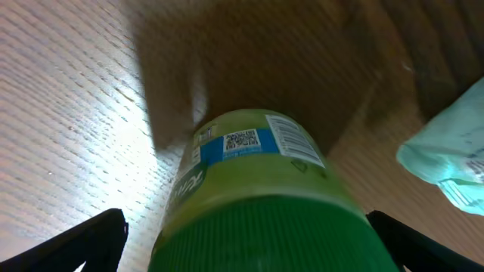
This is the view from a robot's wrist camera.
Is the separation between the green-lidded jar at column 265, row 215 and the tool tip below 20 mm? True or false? False.
